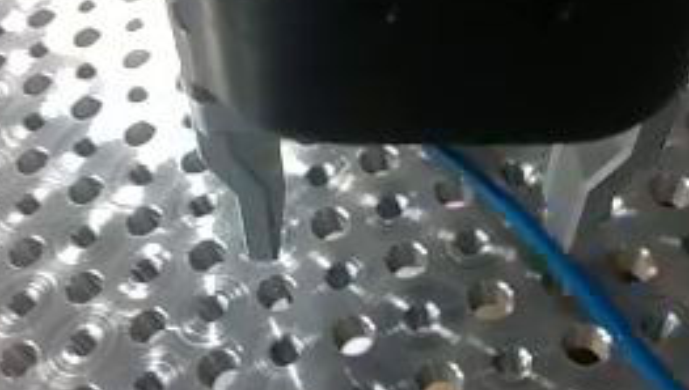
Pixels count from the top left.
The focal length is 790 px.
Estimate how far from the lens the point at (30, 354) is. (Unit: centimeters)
About 17.3 centimeters from the camera.

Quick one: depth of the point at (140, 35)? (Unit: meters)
It's roughly 0.227 meters from the lens.

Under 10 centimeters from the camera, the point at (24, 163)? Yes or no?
No

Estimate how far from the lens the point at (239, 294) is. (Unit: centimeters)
Approximately 17.1 centimeters.

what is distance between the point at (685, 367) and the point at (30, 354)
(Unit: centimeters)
Just about 13.3 centimeters.

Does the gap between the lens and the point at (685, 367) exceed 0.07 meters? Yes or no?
Yes

